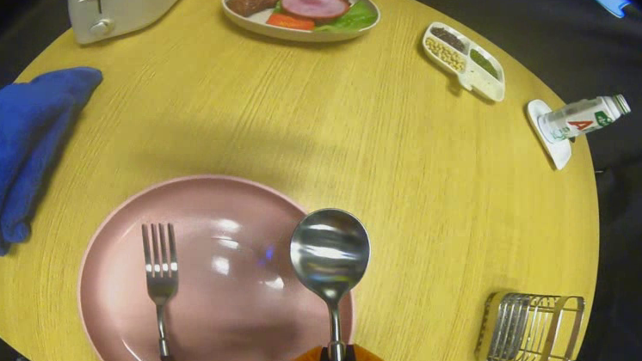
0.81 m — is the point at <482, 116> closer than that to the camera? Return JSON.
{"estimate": true}
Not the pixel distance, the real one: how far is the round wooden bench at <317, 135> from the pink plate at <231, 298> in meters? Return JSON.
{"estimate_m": 0.178}
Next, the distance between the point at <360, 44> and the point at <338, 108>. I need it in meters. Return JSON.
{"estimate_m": 0.136}
